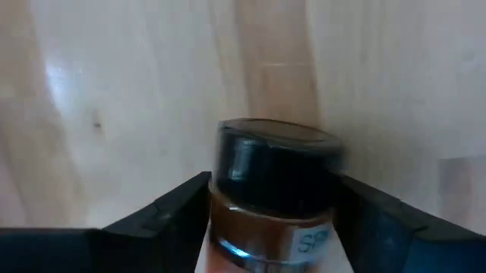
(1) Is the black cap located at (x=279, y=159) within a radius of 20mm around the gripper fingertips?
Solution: no
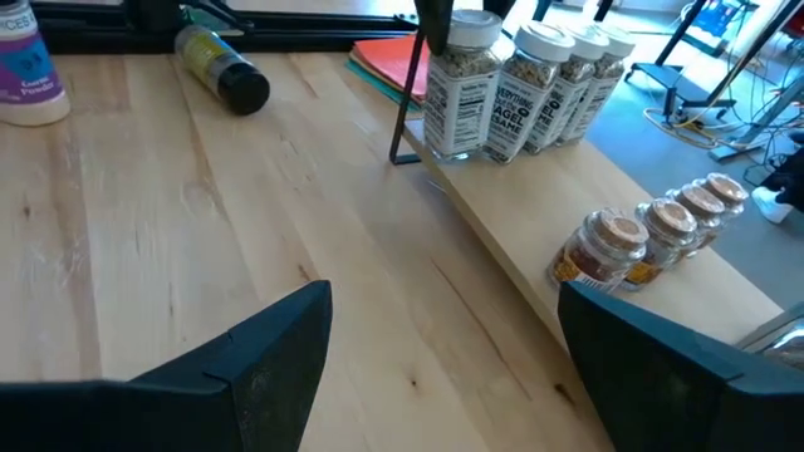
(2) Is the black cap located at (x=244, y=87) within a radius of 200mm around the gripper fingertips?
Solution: no
